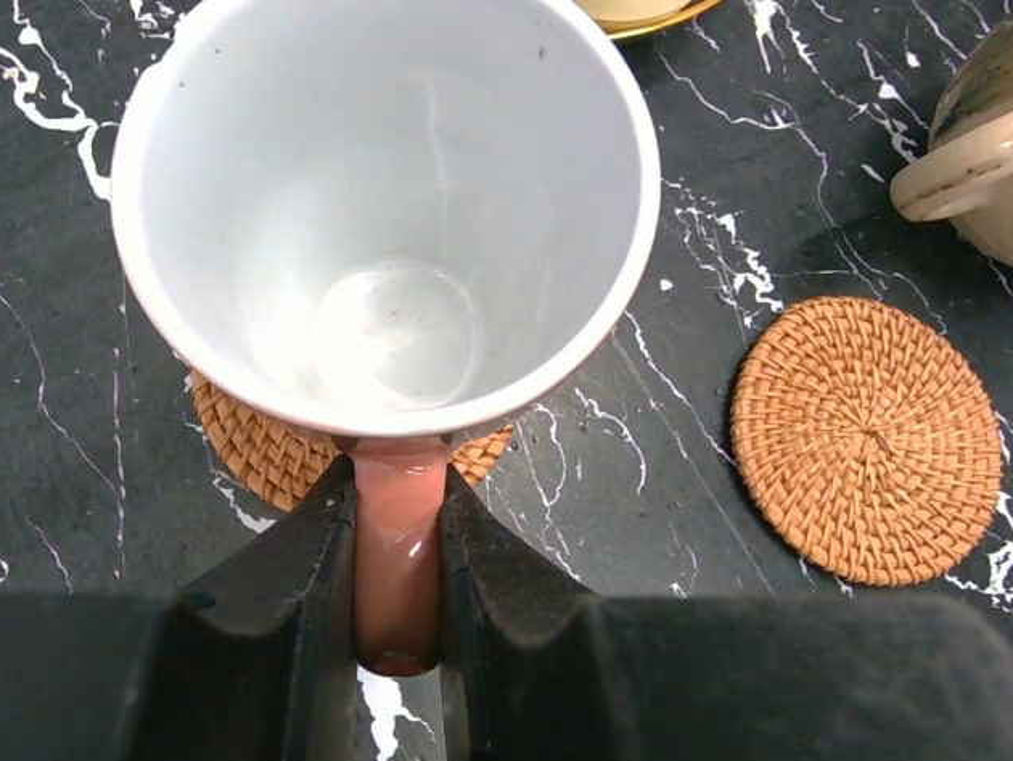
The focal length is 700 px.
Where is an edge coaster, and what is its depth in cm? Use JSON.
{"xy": [277, 459], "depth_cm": 21.1}
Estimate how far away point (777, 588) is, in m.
0.225
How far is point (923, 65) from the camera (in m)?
0.282
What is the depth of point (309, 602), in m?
0.074
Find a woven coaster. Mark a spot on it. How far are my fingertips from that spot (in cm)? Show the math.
Where the fingertips would meet: pixel (397, 476), depth ≈ 14.9 cm
Woven coaster: pixel (864, 427), depth ≈ 23.5 cm
Forward = object depth − fingertip depth = 23.5 − 14.9 = 8.6 cm
Right of the fingertips ≈ 15.8 cm
Down from the fingertips ≈ -0.6 cm
Straight-line distance = √(forward² + right² + down²) = √(8.6² + 15.8² + (-0.6)²) = 18.0 cm
